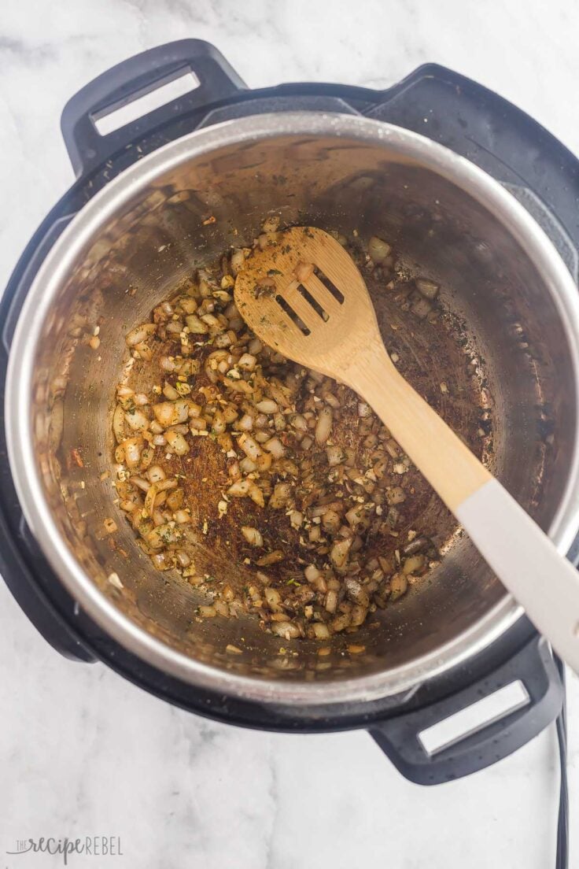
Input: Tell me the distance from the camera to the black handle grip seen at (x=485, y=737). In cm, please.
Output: about 43.1cm
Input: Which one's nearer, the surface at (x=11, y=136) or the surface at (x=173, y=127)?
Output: the surface at (x=173, y=127)
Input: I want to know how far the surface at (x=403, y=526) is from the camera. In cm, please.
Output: about 51.5cm
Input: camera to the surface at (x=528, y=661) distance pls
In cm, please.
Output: about 43.2cm
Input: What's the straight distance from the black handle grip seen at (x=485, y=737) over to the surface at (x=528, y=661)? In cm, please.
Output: about 3.9cm
